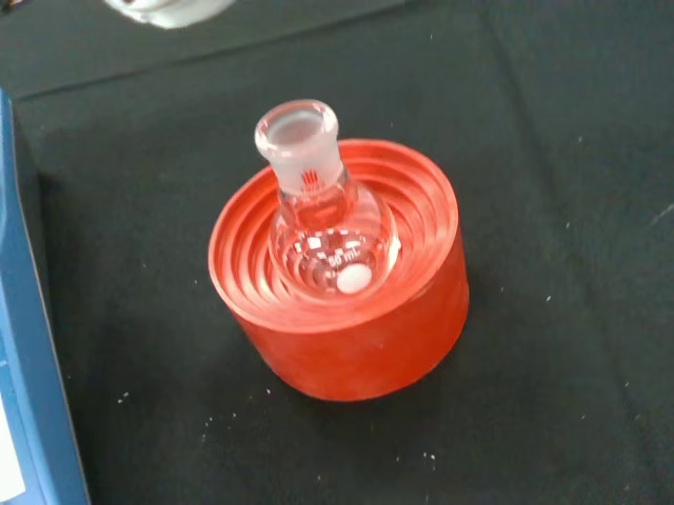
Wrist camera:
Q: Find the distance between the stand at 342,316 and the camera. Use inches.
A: approximately 8.5 inches
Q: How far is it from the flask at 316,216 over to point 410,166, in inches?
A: approximately 1.9 inches
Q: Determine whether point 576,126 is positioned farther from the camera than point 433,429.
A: yes
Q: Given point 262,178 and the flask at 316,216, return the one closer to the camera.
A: the flask at 316,216
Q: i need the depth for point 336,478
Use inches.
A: approximately 9.0 inches
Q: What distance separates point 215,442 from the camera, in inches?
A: approximately 9.7 inches
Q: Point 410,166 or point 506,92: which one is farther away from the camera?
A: point 506,92
